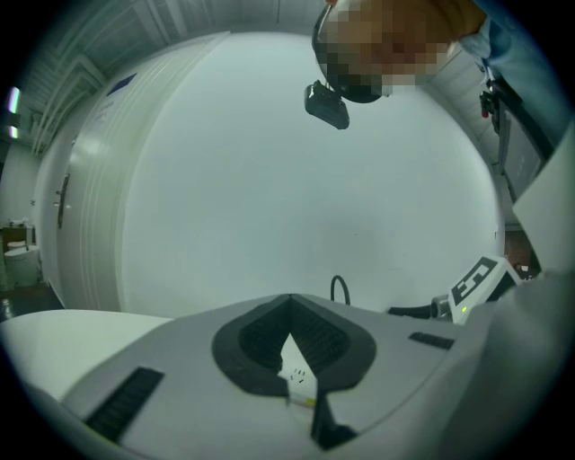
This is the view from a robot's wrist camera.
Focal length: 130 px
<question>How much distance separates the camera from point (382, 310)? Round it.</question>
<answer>around 33 cm</answer>
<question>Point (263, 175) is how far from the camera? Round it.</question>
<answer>around 30 cm</answer>
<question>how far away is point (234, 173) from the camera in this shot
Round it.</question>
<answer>around 29 cm</answer>
